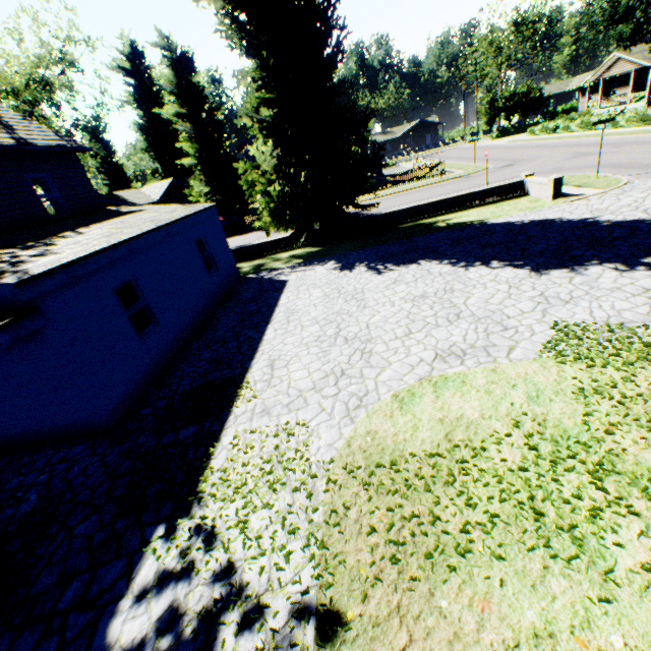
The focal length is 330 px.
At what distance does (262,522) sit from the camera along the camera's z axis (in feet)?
14.4

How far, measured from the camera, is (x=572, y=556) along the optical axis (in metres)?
3.25

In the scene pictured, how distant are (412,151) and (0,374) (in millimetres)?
80255

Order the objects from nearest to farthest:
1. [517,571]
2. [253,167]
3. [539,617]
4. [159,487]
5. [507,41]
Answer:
[539,617] < [517,571] < [159,487] < [253,167] < [507,41]

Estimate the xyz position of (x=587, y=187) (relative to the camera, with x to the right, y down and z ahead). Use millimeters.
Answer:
(11888, -6256, 14773)

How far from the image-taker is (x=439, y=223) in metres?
15.9

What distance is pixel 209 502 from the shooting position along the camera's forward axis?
4.88 metres

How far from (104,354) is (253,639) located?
6.39 m

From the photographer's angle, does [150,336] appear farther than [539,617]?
Yes

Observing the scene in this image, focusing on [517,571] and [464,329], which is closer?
[517,571]

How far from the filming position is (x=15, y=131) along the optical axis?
12047 mm

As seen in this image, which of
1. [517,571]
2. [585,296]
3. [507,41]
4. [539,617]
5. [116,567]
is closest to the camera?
[539,617]

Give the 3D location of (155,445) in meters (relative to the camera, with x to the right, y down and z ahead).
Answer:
(-3.29, 2.31, 6.29)

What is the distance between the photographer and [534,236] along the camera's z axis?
1130cm

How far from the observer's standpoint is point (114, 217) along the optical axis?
12086 mm

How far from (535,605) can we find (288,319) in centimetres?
819

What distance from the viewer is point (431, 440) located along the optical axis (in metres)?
4.90

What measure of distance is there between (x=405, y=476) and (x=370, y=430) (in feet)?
3.29

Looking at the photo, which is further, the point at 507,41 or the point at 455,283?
the point at 507,41

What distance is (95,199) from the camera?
1446cm

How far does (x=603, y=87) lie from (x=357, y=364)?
65.8 meters

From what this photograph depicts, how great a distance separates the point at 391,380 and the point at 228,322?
6667 mm

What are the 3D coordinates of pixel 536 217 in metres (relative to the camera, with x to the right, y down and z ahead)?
(8.51, -4.37, 13.12)
